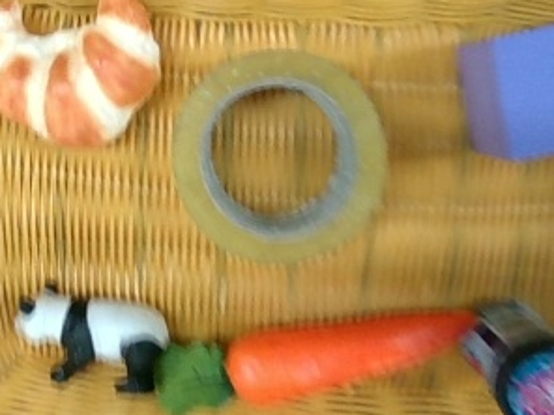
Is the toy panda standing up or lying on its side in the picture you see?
It appears side-on with its legs pointing towards the bottom of your view.
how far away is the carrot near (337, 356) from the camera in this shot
41.8cm
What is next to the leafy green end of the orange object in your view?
The black and white panda figure is next to the green end.
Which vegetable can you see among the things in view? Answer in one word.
Carrot
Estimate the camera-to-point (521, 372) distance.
36.3cm
